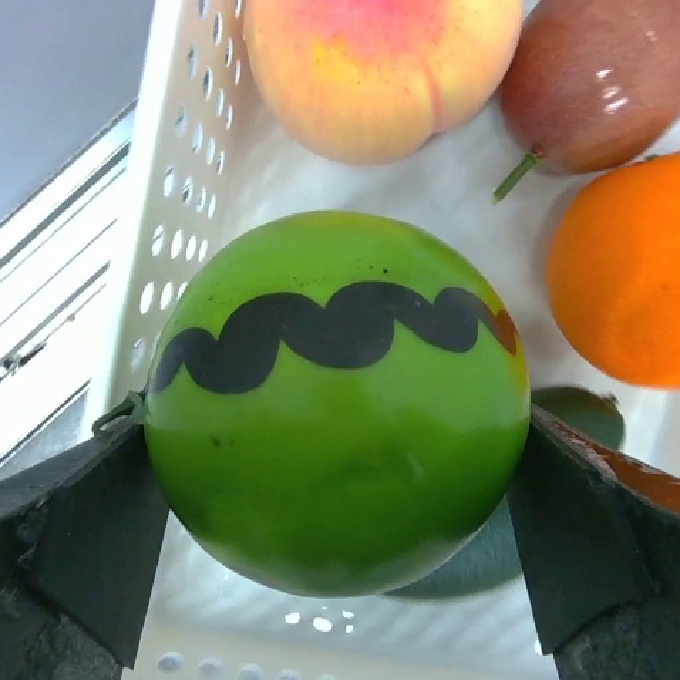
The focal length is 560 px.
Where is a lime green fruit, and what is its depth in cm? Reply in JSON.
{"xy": [333, 444], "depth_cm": 8.8}
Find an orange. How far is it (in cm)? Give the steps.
Pixel: (672, 256)
Opposite edges: (670, 155), (670, 387)
Size in pixels = 387 - 155 = 232 px
Actual size ≈ 7.3 cm
Depth = focal length · actual size / size in pixels = 560 · 7.3 / 232 = 17.6 cm
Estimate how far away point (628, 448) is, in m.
0.225
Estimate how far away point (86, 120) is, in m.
0.215
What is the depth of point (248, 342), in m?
0.091
